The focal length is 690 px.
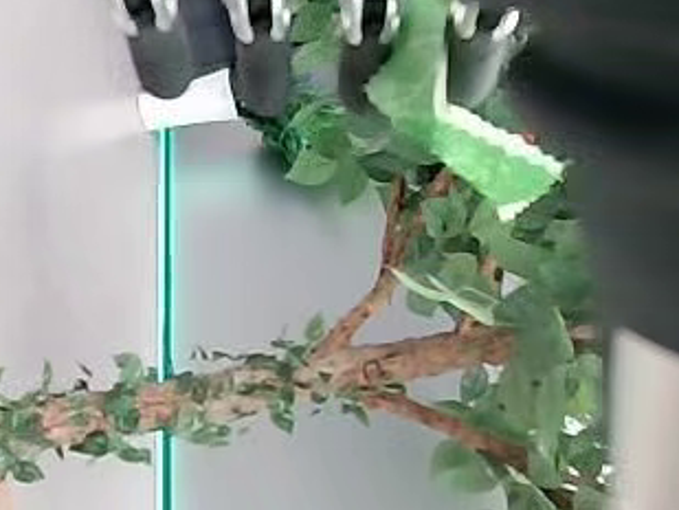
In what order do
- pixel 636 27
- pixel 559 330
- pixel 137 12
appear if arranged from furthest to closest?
pixel 559 330, pixel 137 12, pixel 636 27

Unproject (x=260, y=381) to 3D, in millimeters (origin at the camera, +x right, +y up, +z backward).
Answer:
(-64, -103, -545)

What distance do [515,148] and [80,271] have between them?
916 mm

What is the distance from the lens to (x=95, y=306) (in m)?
0.998

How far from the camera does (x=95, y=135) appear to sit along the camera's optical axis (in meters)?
1.165

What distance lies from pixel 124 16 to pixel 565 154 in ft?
0.332

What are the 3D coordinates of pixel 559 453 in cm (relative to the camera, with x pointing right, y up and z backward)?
(15.3, -13.9, -47.0)

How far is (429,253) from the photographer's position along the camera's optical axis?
56.9cm

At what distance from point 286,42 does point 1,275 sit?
27.41 inches

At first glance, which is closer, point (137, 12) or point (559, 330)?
point (137, 12)

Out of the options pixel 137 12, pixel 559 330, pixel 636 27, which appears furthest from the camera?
pixel 559 330

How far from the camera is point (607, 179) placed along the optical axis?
0.225 ft

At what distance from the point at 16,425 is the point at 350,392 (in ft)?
0.870

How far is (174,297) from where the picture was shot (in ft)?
4.205

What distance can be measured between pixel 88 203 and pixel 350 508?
603 millimetres

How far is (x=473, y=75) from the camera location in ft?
0.451

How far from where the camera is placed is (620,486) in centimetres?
8.4

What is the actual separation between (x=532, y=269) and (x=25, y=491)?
1.832 ft

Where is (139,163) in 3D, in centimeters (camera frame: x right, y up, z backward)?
(-39.7, 17.7, -138.4)

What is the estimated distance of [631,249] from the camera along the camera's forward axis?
0.070 meters

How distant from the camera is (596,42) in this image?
6.3cm
